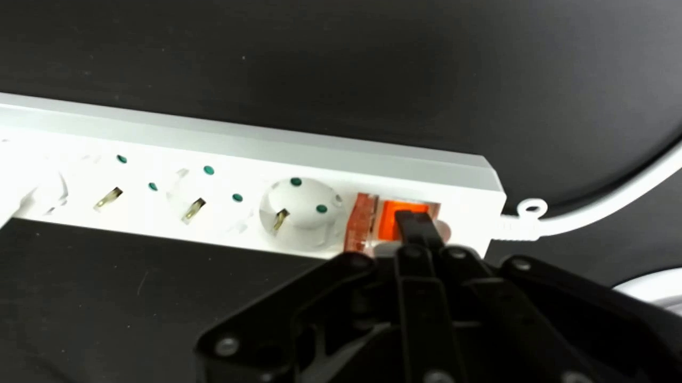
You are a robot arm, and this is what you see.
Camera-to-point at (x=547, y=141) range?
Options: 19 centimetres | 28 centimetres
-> 19 centimetres
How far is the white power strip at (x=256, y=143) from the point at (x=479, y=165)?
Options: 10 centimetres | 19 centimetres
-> 10 centimetres
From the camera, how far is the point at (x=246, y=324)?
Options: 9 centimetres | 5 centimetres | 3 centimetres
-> 9 centimetres
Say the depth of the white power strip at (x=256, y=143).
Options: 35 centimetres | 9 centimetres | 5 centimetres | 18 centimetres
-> 18 centimetres
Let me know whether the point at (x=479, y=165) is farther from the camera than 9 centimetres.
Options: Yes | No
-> Yes
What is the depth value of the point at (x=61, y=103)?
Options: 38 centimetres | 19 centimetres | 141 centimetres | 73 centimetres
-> 19 centimetres
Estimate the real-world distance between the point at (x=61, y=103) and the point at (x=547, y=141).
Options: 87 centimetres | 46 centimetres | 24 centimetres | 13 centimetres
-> 24 centimetres
